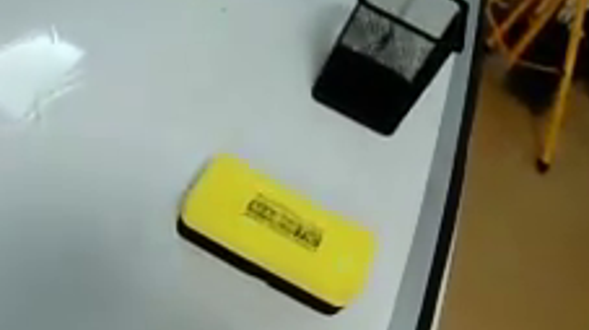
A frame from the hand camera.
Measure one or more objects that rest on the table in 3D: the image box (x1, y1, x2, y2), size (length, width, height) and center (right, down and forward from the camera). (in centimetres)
1. yellow whiteboard eraser: [179, 156, 376, 314], [11.0, 5.1, 2.7], [-1.2, 4.5, 31.4] cm

